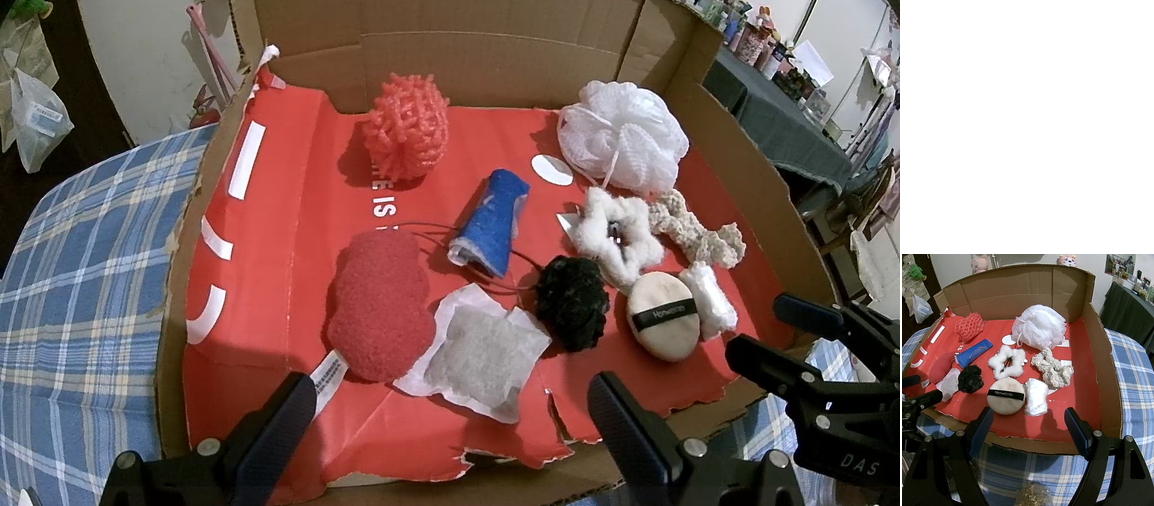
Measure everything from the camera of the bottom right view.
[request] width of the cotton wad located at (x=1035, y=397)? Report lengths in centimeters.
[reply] Maybe 2.6 centimeters.
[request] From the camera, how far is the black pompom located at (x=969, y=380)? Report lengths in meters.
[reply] Around 0.162 meters.
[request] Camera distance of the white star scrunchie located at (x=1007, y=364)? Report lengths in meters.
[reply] Somewhere near 0.194 meters.
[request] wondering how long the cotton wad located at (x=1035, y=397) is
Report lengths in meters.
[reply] 0.048 meters or so.
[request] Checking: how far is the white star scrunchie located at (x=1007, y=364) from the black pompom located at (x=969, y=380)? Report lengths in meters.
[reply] It comes to 0.066 meters.
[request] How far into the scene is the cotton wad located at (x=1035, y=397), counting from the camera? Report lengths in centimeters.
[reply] Roughly 14.9 centimeters from the viewpoint.
